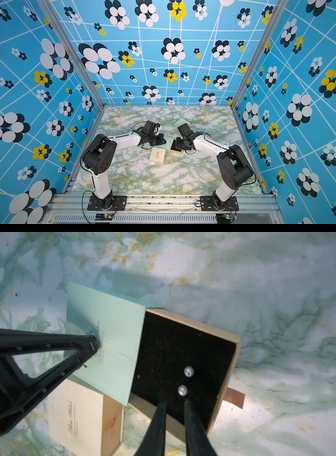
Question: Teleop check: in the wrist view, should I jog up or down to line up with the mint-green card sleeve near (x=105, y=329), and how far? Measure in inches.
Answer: 1.2 in up

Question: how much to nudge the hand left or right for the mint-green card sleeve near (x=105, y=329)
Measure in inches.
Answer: 2.5 in left

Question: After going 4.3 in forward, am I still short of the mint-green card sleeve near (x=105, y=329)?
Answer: Nope

